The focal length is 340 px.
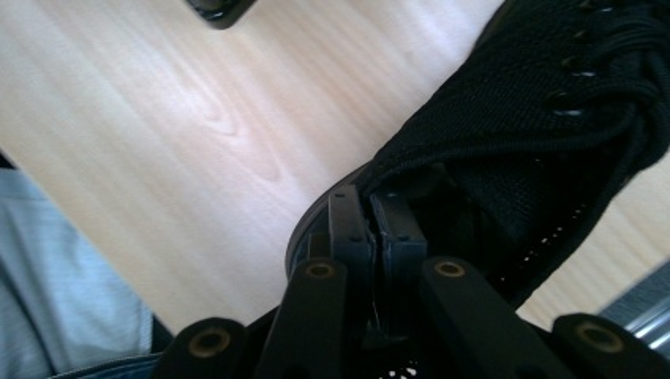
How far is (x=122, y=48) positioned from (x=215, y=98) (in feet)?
0.211

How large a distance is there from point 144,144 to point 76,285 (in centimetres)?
15.8

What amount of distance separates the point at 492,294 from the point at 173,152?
0.196 meters

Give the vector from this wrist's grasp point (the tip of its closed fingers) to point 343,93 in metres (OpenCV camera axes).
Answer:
(-0.004, -0.061, 0.083)

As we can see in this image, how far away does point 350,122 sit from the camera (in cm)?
19.7

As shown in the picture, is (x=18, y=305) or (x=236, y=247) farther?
(x=18, y=305)

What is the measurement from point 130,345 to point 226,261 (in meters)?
0.167

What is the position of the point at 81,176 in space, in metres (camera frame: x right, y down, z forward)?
(-0.158, -0.008, 0.213)

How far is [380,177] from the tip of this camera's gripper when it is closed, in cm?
1.2

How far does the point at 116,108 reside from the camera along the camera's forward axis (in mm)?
207

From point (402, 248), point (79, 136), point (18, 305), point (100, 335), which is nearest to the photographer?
point (402, 248)

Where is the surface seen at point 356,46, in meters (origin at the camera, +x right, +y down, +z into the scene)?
(0.012, -0.080, 0.193)

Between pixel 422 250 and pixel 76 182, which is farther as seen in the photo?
pixel 76 182

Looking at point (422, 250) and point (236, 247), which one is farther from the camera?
point (236, 247)

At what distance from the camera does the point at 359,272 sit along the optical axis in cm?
8.1

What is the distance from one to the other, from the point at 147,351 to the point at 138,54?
0.250 meters

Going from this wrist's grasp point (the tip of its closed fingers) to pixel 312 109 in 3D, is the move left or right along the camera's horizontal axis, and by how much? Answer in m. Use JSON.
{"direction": "left", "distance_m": 0.022}

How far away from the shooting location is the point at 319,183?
20.2 centimetres

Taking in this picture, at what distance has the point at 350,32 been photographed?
0.631ft

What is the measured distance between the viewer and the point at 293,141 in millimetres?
201

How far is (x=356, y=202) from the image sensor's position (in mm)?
104

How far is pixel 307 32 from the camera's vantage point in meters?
0.194

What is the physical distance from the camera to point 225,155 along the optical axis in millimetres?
205

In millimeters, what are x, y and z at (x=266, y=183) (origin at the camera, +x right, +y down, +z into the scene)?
(-40, -3, 204)

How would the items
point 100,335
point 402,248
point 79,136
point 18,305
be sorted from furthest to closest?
point 100,335 > point 18,305 > point 79,136 > point 402,248

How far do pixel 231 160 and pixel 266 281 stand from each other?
77mm

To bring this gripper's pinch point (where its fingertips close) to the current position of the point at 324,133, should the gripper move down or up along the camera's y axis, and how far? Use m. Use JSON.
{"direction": "up", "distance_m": 0.039}
